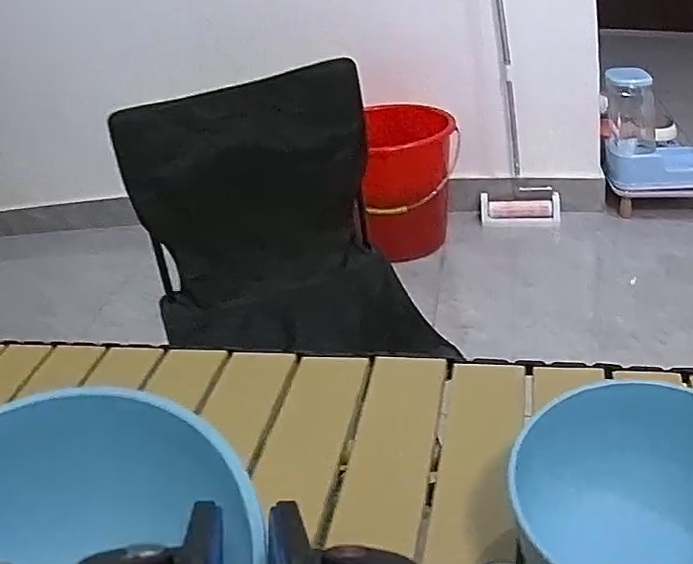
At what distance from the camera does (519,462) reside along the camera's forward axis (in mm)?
330

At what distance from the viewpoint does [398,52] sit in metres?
1.645

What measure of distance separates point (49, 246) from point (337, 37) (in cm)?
109.3

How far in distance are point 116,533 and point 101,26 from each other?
1800 mm

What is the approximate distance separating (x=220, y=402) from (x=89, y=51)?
1.566 m

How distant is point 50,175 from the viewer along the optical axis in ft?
6.620

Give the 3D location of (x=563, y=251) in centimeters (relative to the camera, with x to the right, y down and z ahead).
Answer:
(50.6, -7.7, 160.7)

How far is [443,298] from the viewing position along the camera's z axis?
4.970 ft

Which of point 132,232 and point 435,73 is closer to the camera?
point 435,73

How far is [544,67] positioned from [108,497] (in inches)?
63.15

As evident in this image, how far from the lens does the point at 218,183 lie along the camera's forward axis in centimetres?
98.0

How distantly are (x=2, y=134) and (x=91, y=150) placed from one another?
314mm

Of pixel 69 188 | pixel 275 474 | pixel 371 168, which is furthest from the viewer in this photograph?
pixel 69 188

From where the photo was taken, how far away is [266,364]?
1.787ft

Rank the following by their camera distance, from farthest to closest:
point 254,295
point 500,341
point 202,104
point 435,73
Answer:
point 435,73, point 500,341, point 254,295, point 202,104

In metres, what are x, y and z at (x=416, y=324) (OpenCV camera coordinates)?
(0.096, 0.056, 0.961)

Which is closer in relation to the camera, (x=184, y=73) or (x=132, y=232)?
(x=184, y=73)

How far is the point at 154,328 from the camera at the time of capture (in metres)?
1.572

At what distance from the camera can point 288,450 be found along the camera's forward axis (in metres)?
0.459

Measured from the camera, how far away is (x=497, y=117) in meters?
1.682

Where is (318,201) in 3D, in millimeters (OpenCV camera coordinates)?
(-40, -117, 1035)

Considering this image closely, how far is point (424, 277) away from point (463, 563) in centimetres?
125.0

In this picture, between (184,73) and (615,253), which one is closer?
(615,253)
